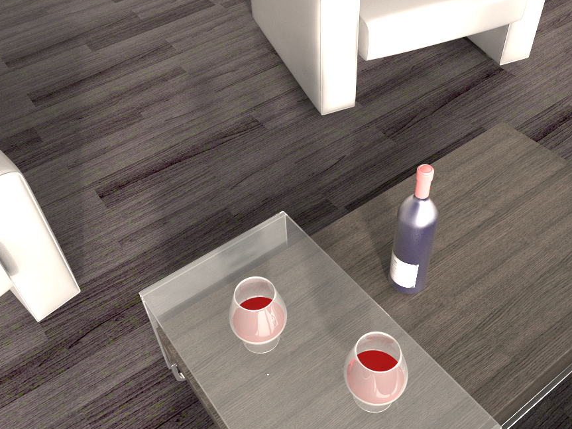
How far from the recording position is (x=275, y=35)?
2422mm

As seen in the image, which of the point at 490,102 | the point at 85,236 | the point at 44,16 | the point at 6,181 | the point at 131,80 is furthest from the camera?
the point at 44,16

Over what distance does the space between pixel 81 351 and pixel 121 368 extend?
0.13m

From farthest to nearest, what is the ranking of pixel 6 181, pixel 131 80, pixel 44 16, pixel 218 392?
pixel 44 16, pixel 131 80, pixel 6 181, pixel 218 392

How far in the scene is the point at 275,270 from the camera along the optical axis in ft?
4.40

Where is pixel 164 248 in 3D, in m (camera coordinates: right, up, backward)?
(-0.38, -0.11, -1.85)

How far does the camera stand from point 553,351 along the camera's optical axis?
1.29 metres

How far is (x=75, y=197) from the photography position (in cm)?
203

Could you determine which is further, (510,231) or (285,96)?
(285,96)

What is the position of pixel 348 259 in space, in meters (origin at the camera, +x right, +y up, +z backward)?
(0.16, -0.11, -1.48)

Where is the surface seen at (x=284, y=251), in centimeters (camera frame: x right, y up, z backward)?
(0, -9, -138)

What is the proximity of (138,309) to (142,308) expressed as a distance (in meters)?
0.01

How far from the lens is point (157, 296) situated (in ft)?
4.29

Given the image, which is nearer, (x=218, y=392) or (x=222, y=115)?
(x=218, y=392)

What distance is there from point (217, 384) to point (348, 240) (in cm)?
53

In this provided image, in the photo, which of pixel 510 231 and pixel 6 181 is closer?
pixel 6 181

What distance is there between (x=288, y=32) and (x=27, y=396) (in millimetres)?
1526

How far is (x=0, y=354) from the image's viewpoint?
1628 millimetres

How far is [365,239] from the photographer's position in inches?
59.8

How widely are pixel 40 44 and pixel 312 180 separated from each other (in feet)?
5.19

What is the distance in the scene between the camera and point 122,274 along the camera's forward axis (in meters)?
1.79

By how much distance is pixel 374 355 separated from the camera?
1115mm

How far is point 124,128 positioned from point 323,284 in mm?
1288
